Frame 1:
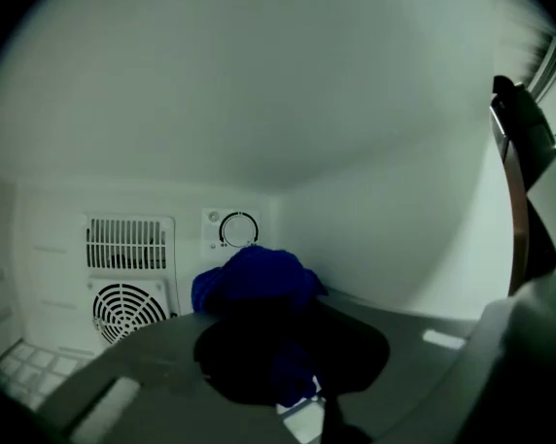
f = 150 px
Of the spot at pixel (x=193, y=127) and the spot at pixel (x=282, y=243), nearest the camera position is the spot at pixel (x=193, y=127).
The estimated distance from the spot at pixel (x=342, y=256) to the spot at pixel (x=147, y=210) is 18.3 cm.
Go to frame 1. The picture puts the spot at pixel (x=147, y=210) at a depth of 11.7 cm.
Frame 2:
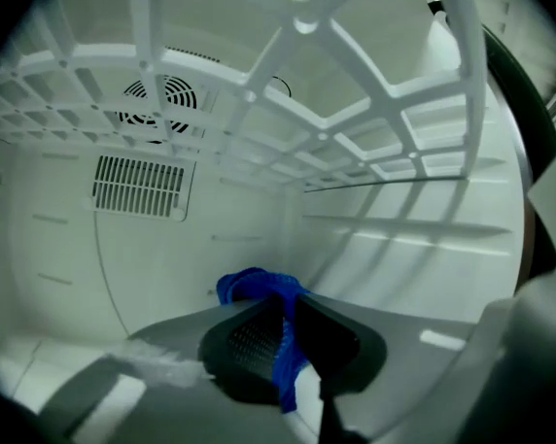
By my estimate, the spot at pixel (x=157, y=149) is 9.7 cm from the camera.
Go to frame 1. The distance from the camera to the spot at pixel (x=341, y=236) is 11.1 cm.
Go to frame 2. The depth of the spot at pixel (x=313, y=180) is 12.8 cm.
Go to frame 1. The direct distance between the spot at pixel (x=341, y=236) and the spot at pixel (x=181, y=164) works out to 13.6 cm.
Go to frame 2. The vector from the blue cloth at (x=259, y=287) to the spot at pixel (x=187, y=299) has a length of 9.3 cm.
